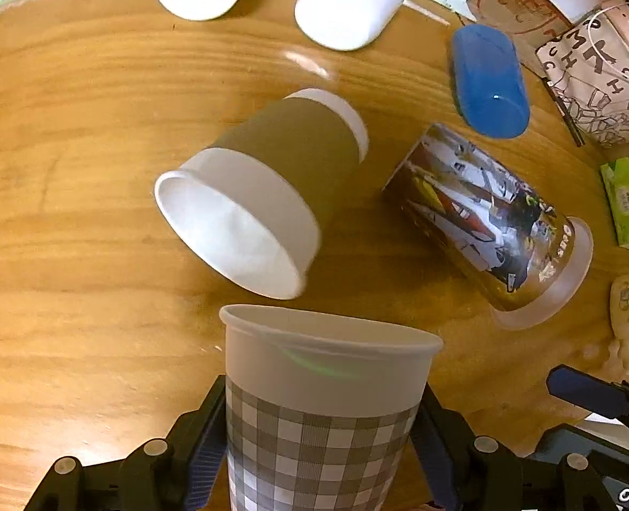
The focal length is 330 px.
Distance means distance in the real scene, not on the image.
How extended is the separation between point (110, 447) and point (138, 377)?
4.2cm

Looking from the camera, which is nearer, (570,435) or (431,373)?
(570,435)

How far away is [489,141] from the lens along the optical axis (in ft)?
0.838

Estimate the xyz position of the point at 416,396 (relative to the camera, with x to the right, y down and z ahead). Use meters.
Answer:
(0.027, 0.037, 0.079)

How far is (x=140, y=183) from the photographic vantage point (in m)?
0.155

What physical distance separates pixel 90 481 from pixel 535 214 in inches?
8.14

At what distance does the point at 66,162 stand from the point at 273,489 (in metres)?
0.188

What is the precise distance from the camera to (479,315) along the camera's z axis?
208 mm

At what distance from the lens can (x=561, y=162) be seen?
308 millimetres

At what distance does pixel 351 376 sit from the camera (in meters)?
0.066

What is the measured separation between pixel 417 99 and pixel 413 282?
0.488 feet

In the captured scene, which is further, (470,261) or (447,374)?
(447,374)

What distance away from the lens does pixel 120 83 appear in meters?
0.161

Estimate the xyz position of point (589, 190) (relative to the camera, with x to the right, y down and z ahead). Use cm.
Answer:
(37.1, -10.4, 32.9)

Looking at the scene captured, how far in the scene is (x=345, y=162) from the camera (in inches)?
5.15

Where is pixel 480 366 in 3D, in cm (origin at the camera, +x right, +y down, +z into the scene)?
(11.6, 7.4, 20.0)

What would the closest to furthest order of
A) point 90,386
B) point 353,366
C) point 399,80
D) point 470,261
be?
point 353,366
point 90,386
point 470,261
point 399,80

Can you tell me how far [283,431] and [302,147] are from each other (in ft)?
0.301

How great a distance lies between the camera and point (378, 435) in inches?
2.79

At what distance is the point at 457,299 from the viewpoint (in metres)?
0.204

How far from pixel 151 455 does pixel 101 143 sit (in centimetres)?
16.5

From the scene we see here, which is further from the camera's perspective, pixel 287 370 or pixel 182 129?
pixel 182 129

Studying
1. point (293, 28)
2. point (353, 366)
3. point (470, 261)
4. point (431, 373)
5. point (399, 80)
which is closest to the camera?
point (353, 366)
